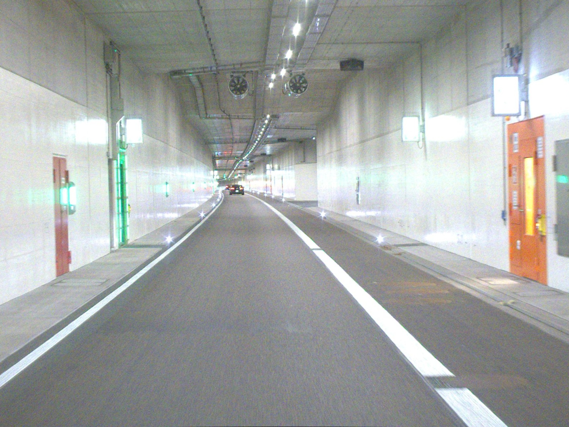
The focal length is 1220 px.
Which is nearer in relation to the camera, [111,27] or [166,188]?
[111,27]

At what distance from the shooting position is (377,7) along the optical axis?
23996 millimetres

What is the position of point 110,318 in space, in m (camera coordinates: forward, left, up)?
(14.04, 2.01, -1.20)

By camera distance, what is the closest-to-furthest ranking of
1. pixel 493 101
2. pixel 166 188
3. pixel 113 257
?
pixel 493 101 < pixel 113 257 < pixel 166 188

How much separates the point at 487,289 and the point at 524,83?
10.7 feet

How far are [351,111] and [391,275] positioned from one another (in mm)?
36137

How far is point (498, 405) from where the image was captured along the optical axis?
8.55 metres

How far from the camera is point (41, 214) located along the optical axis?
58.1ft

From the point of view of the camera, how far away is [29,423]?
312 inches

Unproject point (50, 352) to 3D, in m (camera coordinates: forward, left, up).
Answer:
(11.13, 2.14, -1.27)

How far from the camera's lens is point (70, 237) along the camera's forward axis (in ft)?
66.4

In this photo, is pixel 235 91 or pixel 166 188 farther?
pixel 235 91

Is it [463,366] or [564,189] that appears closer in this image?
[463,366]

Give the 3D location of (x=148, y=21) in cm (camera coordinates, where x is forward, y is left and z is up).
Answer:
(2519, 282, 394)

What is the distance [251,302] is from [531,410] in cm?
790

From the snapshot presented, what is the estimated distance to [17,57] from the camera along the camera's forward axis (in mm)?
16045

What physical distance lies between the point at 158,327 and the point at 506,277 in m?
8.03

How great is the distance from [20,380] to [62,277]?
9810 millimetres

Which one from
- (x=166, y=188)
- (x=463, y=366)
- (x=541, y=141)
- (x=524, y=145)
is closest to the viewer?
(x=463, y=366)

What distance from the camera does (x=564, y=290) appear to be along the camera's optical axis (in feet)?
55.9

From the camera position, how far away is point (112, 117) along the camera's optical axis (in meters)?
26.1

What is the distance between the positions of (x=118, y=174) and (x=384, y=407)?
20.4 m

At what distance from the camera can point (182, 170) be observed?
49967 mm
